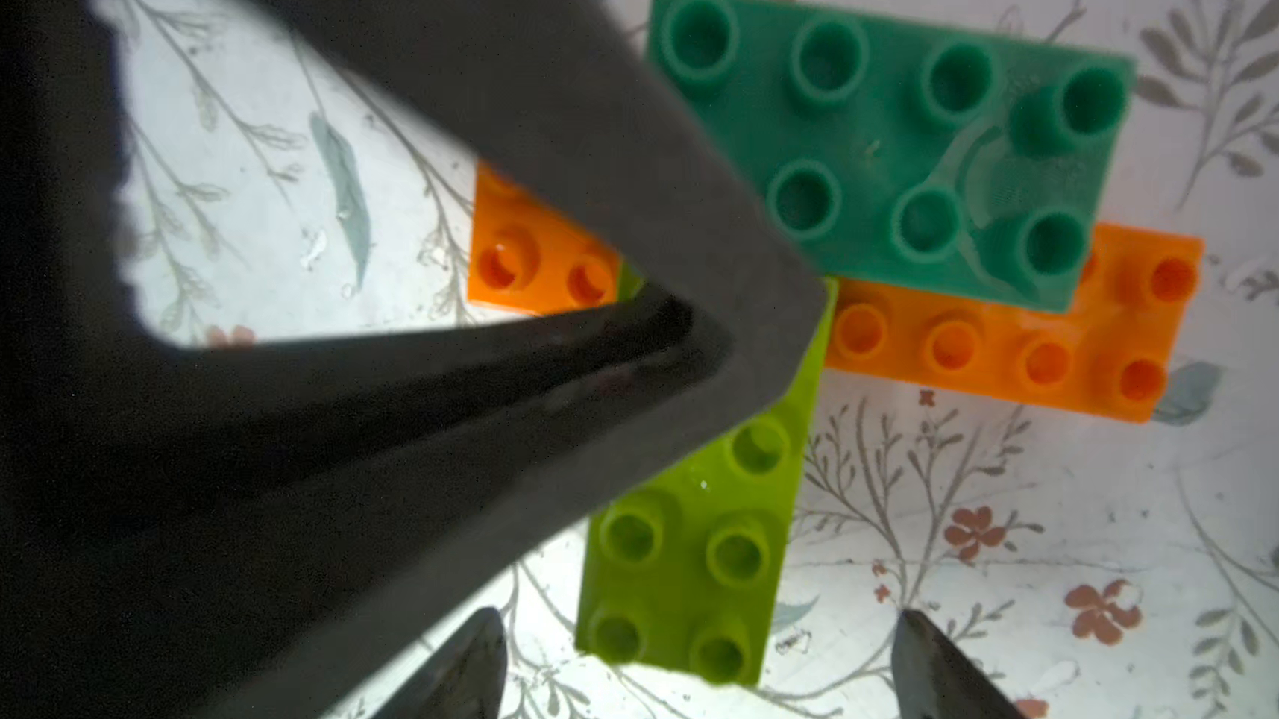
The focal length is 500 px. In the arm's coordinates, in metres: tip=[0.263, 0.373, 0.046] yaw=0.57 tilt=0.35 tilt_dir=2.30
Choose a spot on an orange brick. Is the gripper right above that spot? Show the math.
Orange brick: at (997, 353)
Spot straight below the gripper: (709, 565)
Gap right in the picture ≈ 0.052 m
Gap up in the picture ≈ 0.052 m
Picture right, in the arm's axes = (cos(yaw), sin(yaw)) = (cos(0.57), sin(0.57)) = (0.842, 0.540)
Picture up, in the arm's axes = (-sin(yaw), cos(yaw)) = (-0.540, 0.842)
Move = gap right · picture right + gap up · picture up = 0.052 · (0.842, 0.540) + 0.052 · (-0.540, 0.842) = (0.016, 0.072) m
New position = tip + move = (0.263, 0.373) + (0.016, 0.072) = (0.279, 0.445) m
Distance to move = √(0.016² + 0.072²) = 0.074 m
Lined up (within 0.02 m)? 0.074 ≥ 0.02, so no
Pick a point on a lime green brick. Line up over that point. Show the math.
Lime green brick: at (687, 554)
Spot straight below the gripper: (709, 565)
Gap right in the picture ≈ -0.002 m
Gap up in the picture ≈ 0.025 m
Picture right, in the arm's axes = (cos(yaw), sin(yaw)) = (cos(0.57), sin(0.57)) = (0.842, 0.540)
Picture up, in the arm's axes = (-sin(yaw), cos(yaw)) = (-0.540, 0.842)
Move = gap right · picture right + gap up · picture up = -0.002 · (0.842, 0.540) + 0.025 · (-0.540, 0.842) = (-0.015, 0.020) m
New position = tip + move = (0.263, 0.373) + (-0.015, 0.020) = (0.248, 0.393) m
Distance to move = √((-0.015)² + 0.020²) = 0.025 m
Lined up before the move (within 0.02 m)? 0.025 ≥ 0.02, so no
